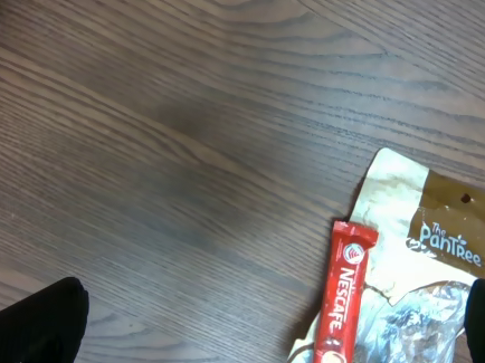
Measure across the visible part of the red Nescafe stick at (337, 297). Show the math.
Real size ≈ 2.7 cm
Opposite edges: (324, 295), (360, 301)
Size in pixels = √((360 - 324)² + (301 - 295)²) = 36 px
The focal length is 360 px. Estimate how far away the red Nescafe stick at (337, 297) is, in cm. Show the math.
Distance from the camera = focal length · real size / size in pixels = 360 · 2.7 / 36 = 27.0 cm
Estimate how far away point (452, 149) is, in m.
0.285
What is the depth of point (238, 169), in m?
0.282
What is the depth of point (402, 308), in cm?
28.7
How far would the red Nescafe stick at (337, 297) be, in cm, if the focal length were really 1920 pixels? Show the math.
Distance from the camera = focal length · real size / size in pixels = 1920 · 2.7 / 36 = 144.0 cm
